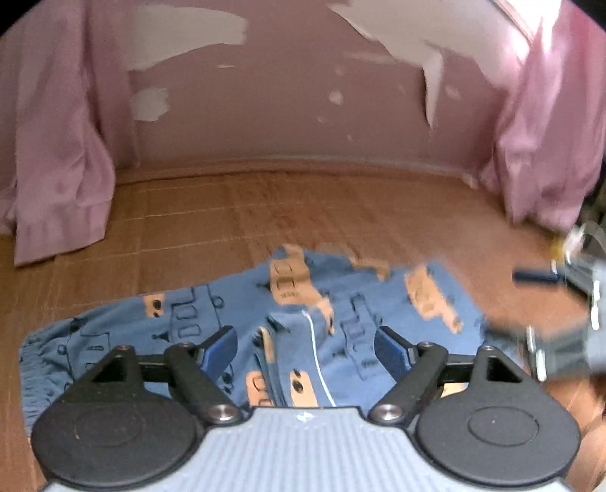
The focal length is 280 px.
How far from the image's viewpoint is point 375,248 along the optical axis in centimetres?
32.6

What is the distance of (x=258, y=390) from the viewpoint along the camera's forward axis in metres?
0.174

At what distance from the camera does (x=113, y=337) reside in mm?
163

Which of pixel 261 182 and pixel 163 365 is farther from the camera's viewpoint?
pixel 261 182

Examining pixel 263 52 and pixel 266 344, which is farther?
pixel 263 52

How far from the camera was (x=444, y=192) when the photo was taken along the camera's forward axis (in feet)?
1.787

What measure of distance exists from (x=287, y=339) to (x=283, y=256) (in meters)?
0.078

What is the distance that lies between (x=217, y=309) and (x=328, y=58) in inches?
18.33

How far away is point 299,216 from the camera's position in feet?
1.108

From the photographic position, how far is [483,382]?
2.48 inches

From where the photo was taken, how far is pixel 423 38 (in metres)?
0.422

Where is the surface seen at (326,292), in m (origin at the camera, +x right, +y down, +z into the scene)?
(0.017, 0.027, 0.249)

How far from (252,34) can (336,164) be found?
0.280m

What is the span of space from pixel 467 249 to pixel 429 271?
5.09 inches

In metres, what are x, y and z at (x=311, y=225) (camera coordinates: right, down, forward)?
(0.005, -0.042, 0.330)

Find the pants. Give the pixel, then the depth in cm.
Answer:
[242,322], 20.8 cm

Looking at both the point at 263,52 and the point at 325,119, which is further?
the point at 325,119

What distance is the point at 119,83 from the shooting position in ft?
1.018
